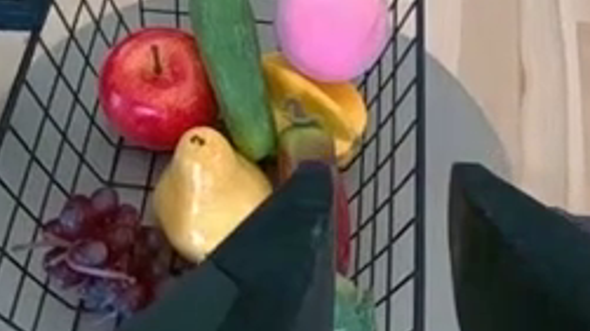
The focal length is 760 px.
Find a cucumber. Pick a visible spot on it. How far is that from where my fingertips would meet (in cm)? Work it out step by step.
Where the fingertips would meet: at (379, 210), depth ≈ 10.9 cm
Cucumber: at (222, 15), depth ≈ 46.3 cm
Ahead = object depth - fingertip depth = 46.3 - 10.9 = 35.4 cm
Right of the fingertips ≈ -6.2 cm
Down from the fingertips ≈ -5.9 cm
Straight-line distance = √(ahead² + right² + down²) = √(35.4² + (-6.2)² + (-5.9)²) = 36.4 cm
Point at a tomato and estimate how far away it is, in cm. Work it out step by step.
Location: (149, 90)
Opposite edges: (100, 107), (204, 72)
Size in the image = √((204 - 100)² + (107 - 72)²) = 110 px
True size ≈ 7.1 cm
Distance = focal length · true size / size in the image = 760 · 7.1 / 110 = 49.1 cm
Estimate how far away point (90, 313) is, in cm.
46.0
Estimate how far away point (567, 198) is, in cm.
53.2
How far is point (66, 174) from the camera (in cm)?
51.7
